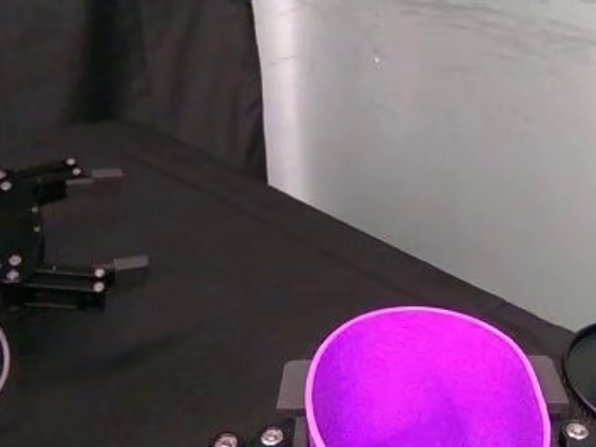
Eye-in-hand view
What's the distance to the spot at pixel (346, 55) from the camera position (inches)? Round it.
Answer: 39 inches
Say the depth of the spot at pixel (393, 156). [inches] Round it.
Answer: 38 inches
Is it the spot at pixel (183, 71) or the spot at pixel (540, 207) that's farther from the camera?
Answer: the spot at pixel (183, 71)
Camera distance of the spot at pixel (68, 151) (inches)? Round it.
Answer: 32 inches
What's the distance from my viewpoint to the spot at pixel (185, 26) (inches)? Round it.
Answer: 37 inches
